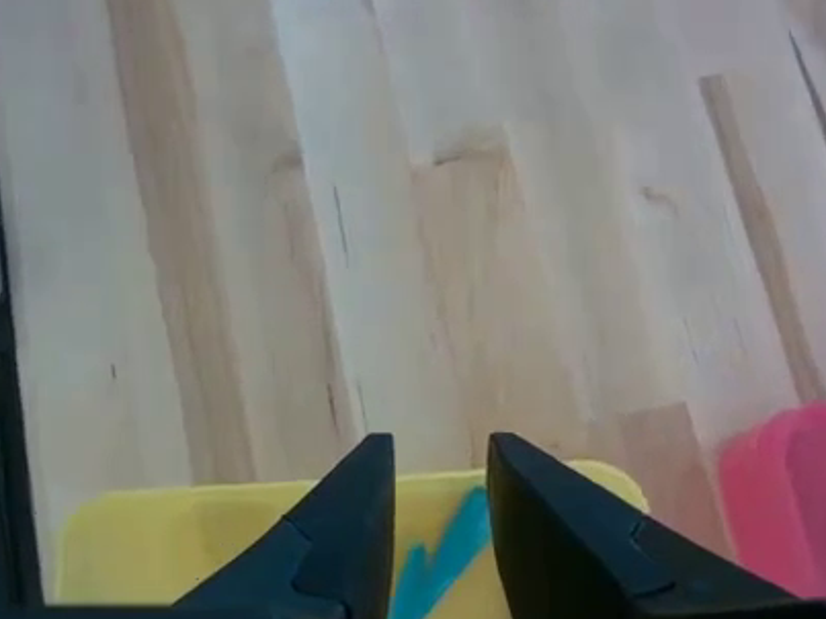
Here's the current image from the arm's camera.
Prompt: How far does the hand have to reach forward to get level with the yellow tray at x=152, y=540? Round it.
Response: 0.09 meters

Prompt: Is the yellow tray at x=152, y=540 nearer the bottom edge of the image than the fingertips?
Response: yes

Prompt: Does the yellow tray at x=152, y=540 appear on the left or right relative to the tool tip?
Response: left

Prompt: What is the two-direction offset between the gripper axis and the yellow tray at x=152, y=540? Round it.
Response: left by 0.09 meters, down by 0.08 meters

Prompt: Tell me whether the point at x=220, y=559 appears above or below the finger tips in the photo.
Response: below

